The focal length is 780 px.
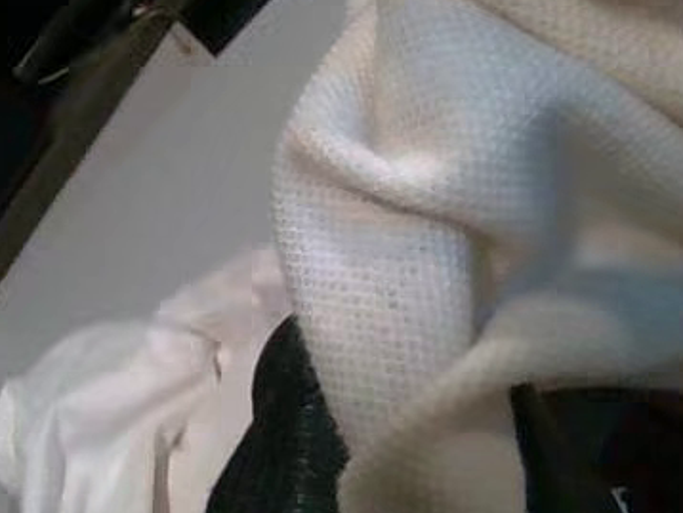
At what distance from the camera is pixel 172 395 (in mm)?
337

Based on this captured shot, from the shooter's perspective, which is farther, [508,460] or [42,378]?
[42,378]

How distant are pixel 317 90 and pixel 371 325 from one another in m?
0.02

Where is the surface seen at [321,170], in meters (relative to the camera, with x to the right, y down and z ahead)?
(-0.002, -0.007, 0.061)

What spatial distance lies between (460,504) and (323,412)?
0.64 inches

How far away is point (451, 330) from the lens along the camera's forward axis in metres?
0.06

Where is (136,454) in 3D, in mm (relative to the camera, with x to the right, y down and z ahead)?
(-87, 84, 324)

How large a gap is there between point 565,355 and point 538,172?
1.6cm

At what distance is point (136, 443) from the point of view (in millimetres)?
328

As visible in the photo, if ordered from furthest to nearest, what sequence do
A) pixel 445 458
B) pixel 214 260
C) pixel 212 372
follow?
pixel 214 260 → pixel 212 372 → pixel 445 458

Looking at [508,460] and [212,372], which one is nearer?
[508,460]

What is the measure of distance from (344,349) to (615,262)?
0.03 metres

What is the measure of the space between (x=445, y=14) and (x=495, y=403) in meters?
0.03

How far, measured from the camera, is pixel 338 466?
0.214 ft

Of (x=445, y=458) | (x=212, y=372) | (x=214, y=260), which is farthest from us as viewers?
(x=214, y=260)

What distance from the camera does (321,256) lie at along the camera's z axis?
0.197 feet

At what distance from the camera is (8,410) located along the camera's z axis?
40.9 cm

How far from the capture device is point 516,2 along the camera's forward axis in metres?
0.06

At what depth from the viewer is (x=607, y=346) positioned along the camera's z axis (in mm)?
69

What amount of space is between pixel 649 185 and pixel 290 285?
3.1 centimetres

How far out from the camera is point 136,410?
34.0cm

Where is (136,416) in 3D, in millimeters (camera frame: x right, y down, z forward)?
(-90, 71, 338)

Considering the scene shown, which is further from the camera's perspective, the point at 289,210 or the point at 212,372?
the point at 212,372
